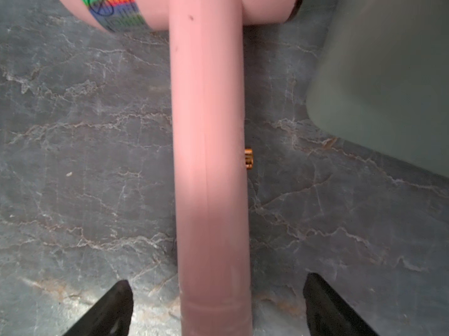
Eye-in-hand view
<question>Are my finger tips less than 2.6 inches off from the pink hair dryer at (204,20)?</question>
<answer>No.</answer>
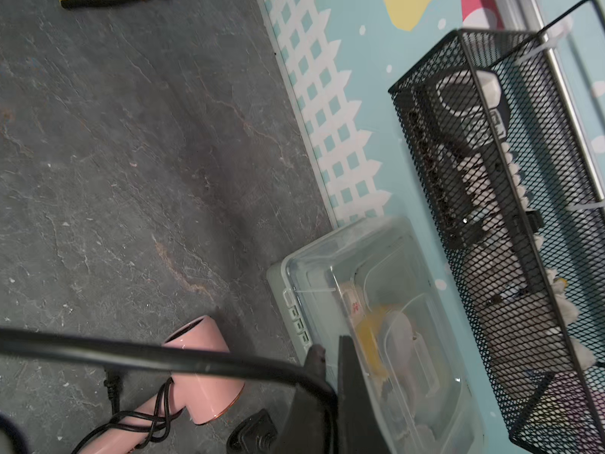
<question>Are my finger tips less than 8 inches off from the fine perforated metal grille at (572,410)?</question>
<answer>No.</answer>
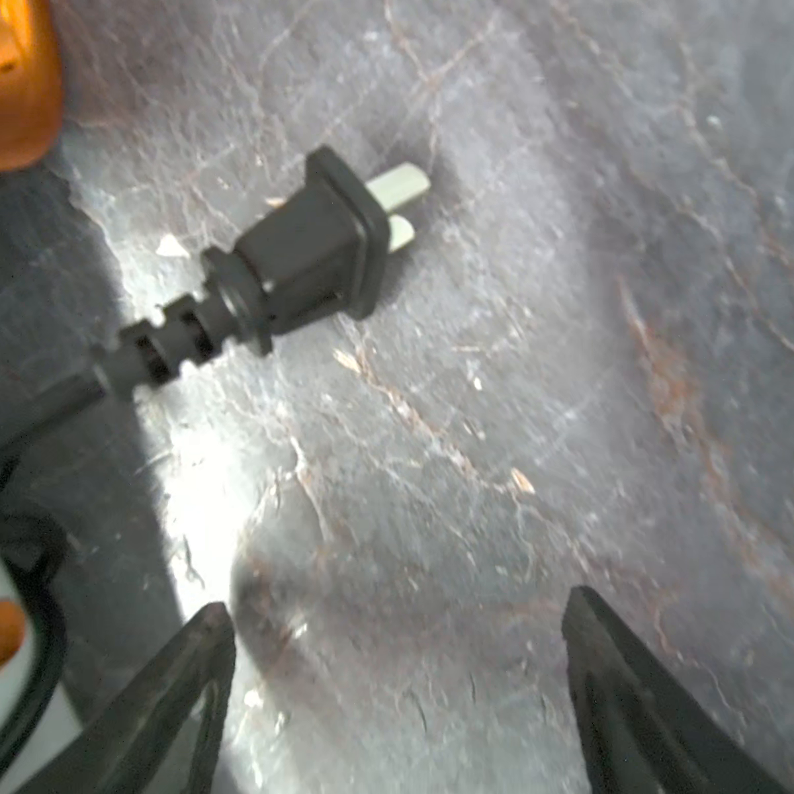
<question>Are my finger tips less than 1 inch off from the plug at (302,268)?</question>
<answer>No.</answer>
